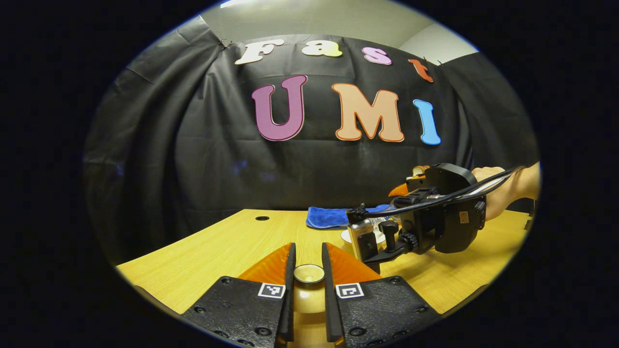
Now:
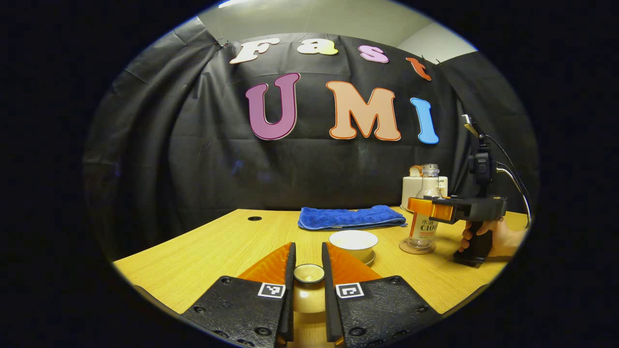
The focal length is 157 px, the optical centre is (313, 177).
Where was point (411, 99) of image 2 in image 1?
[414, 101]
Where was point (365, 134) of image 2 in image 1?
[370, 135]
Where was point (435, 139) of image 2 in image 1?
[437, 140]
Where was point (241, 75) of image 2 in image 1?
[247, 76]
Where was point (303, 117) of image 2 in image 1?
[310, 119]
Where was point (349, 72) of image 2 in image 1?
[353, 74]
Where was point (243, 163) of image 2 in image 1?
[250, 164]
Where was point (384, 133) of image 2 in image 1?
[388, 134]
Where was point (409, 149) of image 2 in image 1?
[412, 149]
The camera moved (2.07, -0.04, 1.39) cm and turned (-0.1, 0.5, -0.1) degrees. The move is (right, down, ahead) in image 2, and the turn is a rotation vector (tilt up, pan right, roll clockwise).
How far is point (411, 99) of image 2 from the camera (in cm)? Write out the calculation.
In image 1: (414, 101)
Lens distortion: too large to triangulate
Depth ~ 57.9 cm
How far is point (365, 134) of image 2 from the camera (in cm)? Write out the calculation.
In image 1: (370, 135)
Lens distortion: too large to triangulate
Depth ~ 59.1 cm
